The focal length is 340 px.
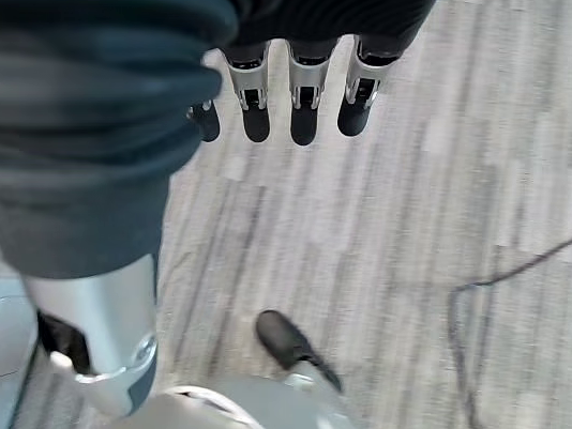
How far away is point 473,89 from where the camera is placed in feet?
2.140

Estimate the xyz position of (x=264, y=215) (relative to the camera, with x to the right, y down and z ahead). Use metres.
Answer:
(-0.042, 0.002, 0.635)

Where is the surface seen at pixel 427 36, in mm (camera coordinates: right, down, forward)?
(277, -348, 676)

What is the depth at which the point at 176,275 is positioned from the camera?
631 millimetres

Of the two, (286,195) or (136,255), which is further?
(286,195)

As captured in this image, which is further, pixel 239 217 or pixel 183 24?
pixel 239 217

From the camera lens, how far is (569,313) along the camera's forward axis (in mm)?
573

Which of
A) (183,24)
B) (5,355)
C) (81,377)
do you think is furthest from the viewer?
(5,355)

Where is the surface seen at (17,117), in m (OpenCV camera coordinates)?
(-0.033, -0.012, 0.041)

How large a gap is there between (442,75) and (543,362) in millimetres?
533

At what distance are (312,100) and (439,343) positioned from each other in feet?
1.823

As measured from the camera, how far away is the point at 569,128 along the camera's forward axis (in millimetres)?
625

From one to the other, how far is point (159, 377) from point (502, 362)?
1.931 ft

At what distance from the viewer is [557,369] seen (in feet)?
1.838

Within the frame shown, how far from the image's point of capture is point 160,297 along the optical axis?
2.053ft

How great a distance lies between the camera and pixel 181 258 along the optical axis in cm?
63.6

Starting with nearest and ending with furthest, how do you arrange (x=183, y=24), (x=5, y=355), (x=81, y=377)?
(x=183, y=24) → (x=81, y=377) → (x=5, y=355)

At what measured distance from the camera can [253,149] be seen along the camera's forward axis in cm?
65.6

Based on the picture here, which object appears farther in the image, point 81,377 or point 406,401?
point 406,401

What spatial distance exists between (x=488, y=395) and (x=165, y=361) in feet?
1.813

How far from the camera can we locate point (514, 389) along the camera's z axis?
560 millimetres

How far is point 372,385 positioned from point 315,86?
0.565m

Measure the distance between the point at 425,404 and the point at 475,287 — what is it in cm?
21.5
